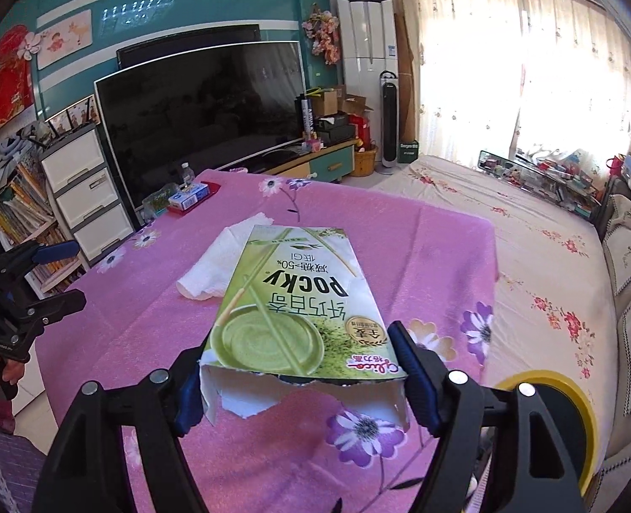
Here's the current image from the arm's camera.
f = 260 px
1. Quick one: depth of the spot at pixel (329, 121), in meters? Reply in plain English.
Looking through the camera, the spot at pixel (329, 121) is about 1.817 m away.
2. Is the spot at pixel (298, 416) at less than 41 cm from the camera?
yes
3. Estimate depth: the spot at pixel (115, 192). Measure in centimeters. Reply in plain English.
From the lens, the spot at pixel (115, 192) is about 95.3 cm away.
